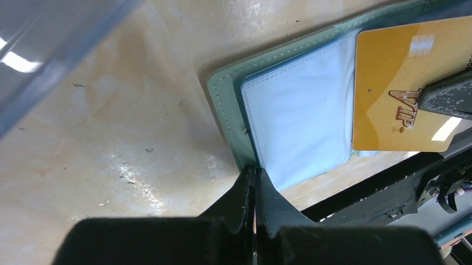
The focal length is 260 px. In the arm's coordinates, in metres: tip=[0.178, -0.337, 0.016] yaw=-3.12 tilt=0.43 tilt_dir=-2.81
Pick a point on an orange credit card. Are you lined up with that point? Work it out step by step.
Orange credit card: at (410, 55)
Going straight down, the gripper lands at: (250, 168)
Offset right in the image ≈ 0.070 m
Offset up in the image ≈ 0.065 m
Image right, in the arm's axes = (cos(yaw), sin(yaw)) = (cos(-3.12), sin(-3.12)) = (-1.000, -0.022)
Image up, in the arm's axes = (-sin(yaw), cos(yaw)) = (0.022, -1.000)
Move = offset right × image right + offset up × image up = 0.070 × (-1.000, -0.022) + 0.065 × (0.022, -1.000) = (-0.069, -0.067) m
Target = tip + move = (0.178, -0.337) + (-0.069, -0.067) = (0.109, -0.404) m
Length of the move = √((-0.069)² + (-0.067)²) = 0.096 m
Lined up (within 0.02 m)? 0.096 ≥ 0.02, so no
